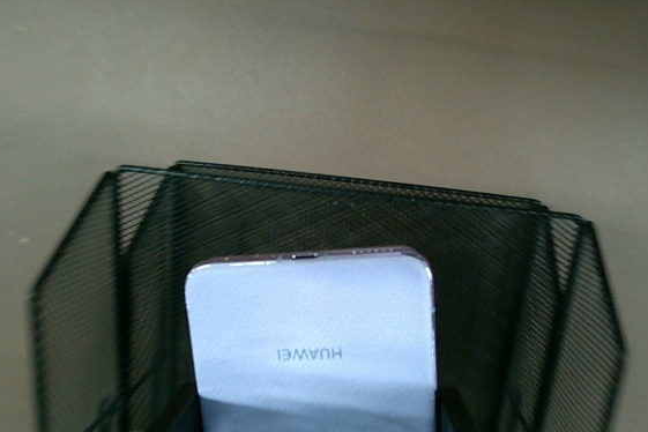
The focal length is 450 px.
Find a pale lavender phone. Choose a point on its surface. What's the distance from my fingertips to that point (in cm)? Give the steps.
Where the fingertips would meet: at (324, 402), depth ≈ 16.4 cm
Pale lavender phone: at (312, 377), depth ≈ 13.6 cm
Ahead = object depth - fingertip depth = 13.6 - 16.4 = -2.8 cm
Right of the fingertips ≈ -0.2 cm
Down from the fingertips ≈ -1.8 cm
Distance = sqrt(ahead^2 + right^2 + down^2) = sqrt((-2.8)^2 + (-0.2)^2 + (-1.8)^2) = 3.3 cm
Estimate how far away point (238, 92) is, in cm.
28.1
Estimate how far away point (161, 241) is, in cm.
28.3
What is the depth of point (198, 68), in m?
0.279
